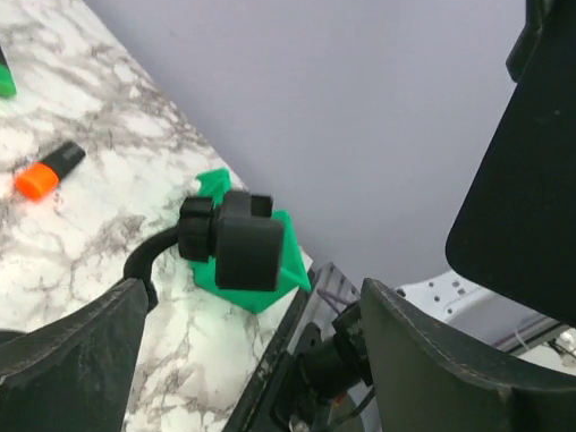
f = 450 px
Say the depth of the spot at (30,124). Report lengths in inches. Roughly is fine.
~18 in
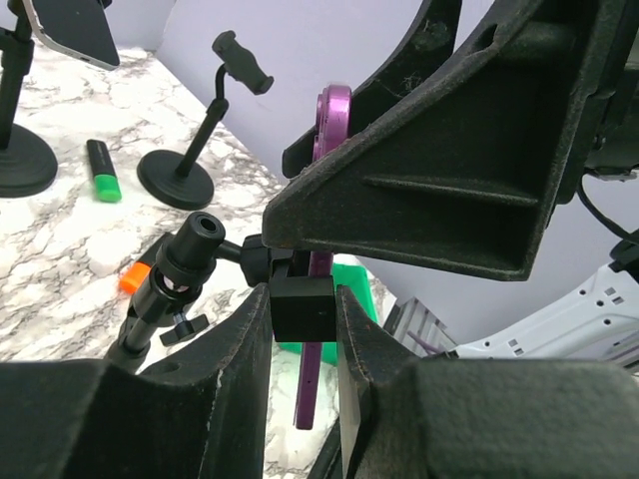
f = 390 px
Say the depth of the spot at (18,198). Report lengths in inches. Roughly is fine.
~16 in
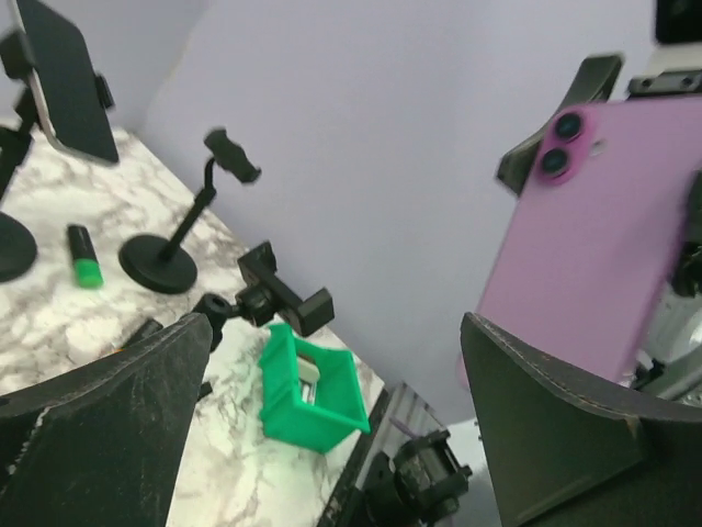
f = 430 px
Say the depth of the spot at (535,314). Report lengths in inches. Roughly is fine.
~8 in
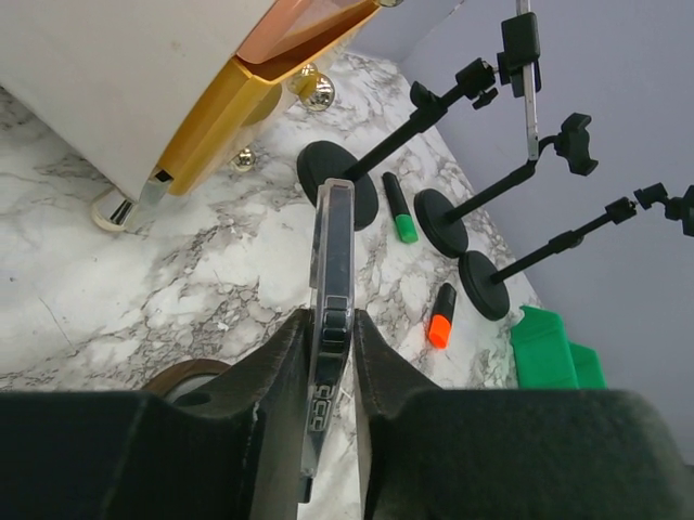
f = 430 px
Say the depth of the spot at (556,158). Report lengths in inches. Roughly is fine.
~30 in
